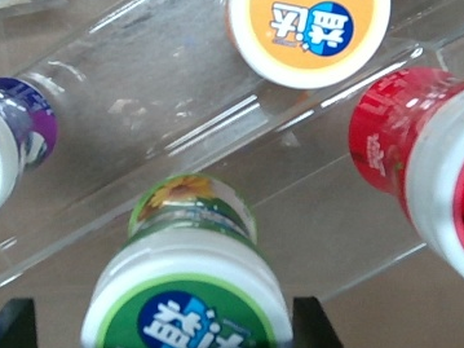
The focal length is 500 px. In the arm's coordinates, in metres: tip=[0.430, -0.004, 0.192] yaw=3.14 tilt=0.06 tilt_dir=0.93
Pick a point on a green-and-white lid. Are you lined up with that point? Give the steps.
Green-and-white lid: pixel (186, 346)
Where the gripper would land: (168, 307)
Error right in the image ≈ 0.008 m
Error up in the image ≈ 0.007 m (measured parallel to the ground, though from here the point appears below the landing spot)
Image right, in the arm's axes = (cos(yaw), sin(yaw)) = (cos(3.14), sin(3.14)) = (-1.000, 0.002)
Image up, in the arm's axes = (-sin(yaw), cos(yaw)) = (-0.002, -1.000)
Move = error right * image right + error up * image up = 0.008 * (-1.000, 0.002) + 0.007 * (-0.002, -1.000) = (-0.008, -0.007) m
Goal = tip + move = (0.430, -0.004) + (-0.008, -0.007) = (0.422, -0.011) m
Length of the move = sqrt((-0.008)^2 + (-0.007)^2) = 0.011 m
Lined up (within 0.02 m)? 0.011 < 0.02, so yes
